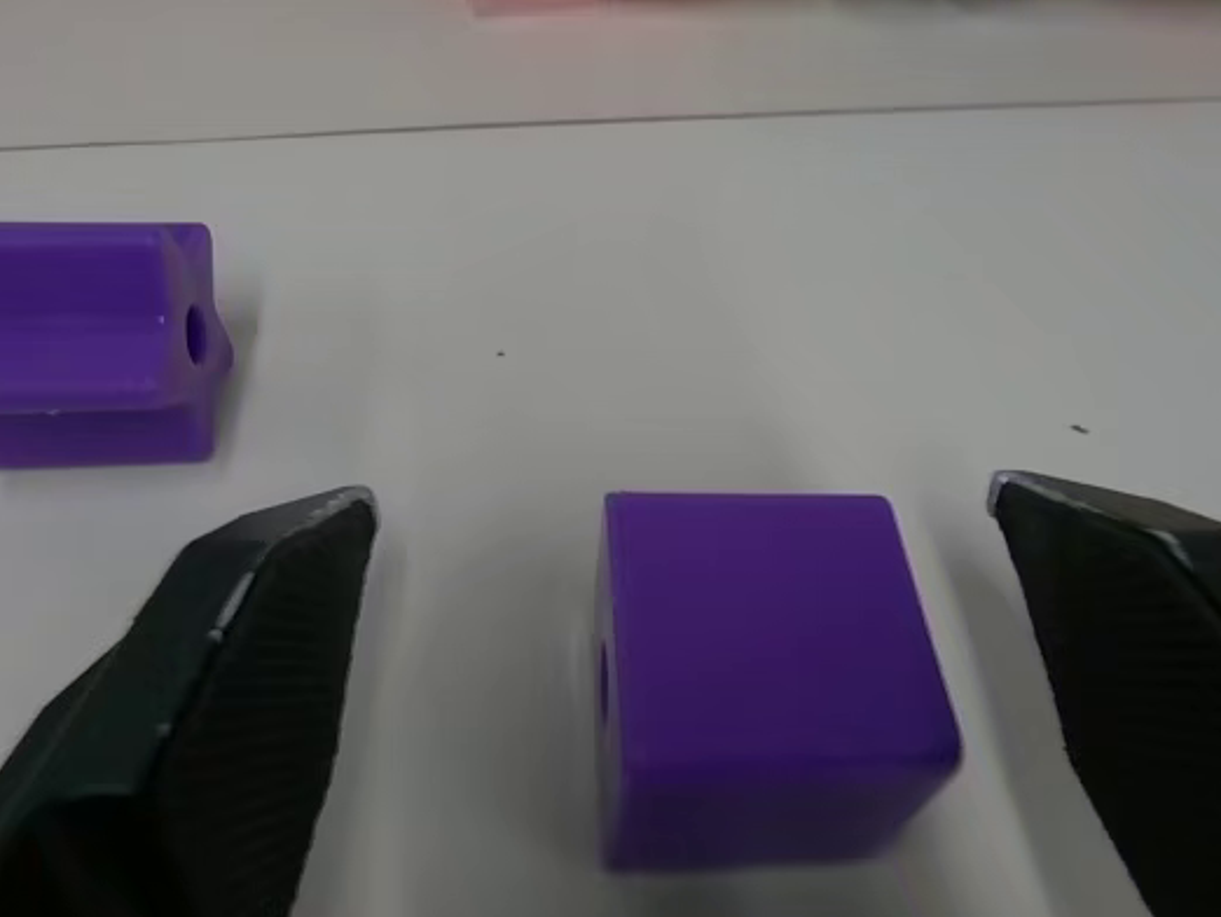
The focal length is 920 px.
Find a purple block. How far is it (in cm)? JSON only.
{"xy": [770, 677], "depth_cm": 8.4}
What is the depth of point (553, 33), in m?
0.23
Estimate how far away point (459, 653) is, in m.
0.11
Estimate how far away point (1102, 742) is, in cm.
8.2
